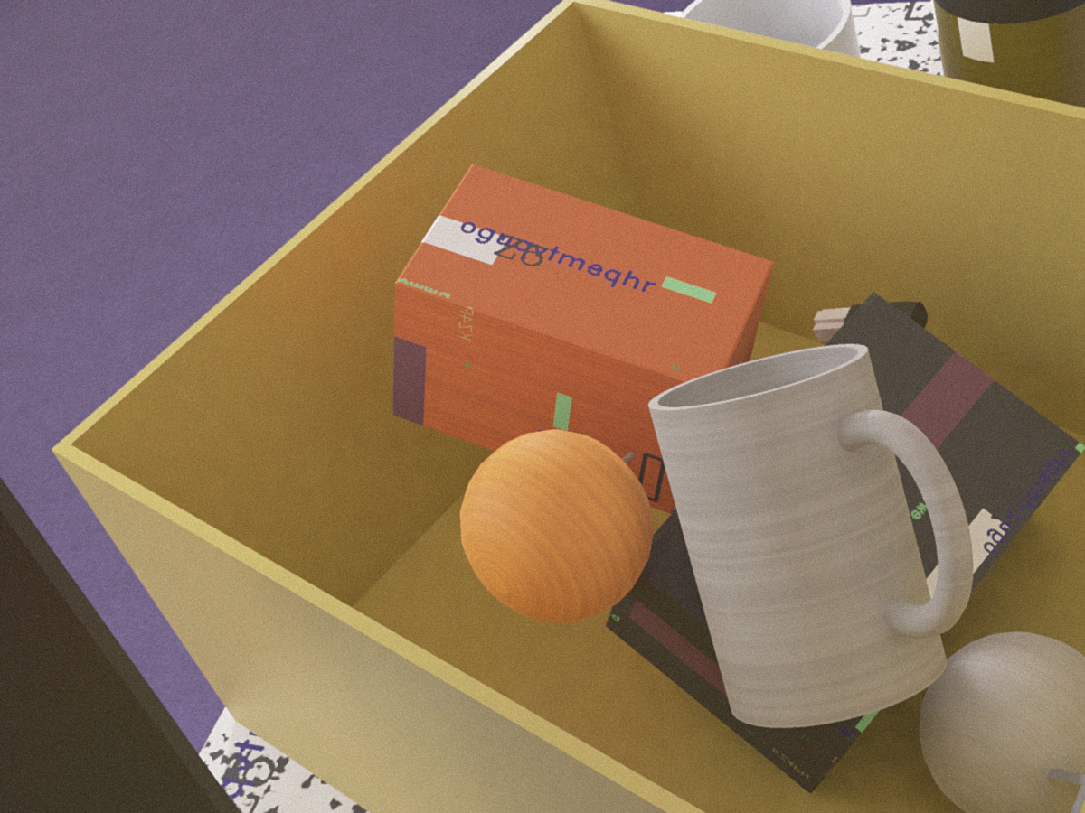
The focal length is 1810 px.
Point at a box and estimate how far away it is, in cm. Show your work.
Location: (563, 320)
Edges: (401, 274), (694, 378)
Apparent size = sqrt((694 - 401)^2 + (378 - 274)^2) = 311 px
Physical size ≈ 11.2 cm
Distance from the camera = focal length * physical size / apparent size = 1810 * 11.2 / 311 = 65.2 cm
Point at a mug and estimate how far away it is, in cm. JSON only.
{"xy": [812, 536], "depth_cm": 54.3}
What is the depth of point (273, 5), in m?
2.98
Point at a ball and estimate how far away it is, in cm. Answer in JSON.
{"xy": [1006, 724], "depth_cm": 58.8}
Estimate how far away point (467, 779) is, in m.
0.58
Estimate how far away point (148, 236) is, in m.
2.59
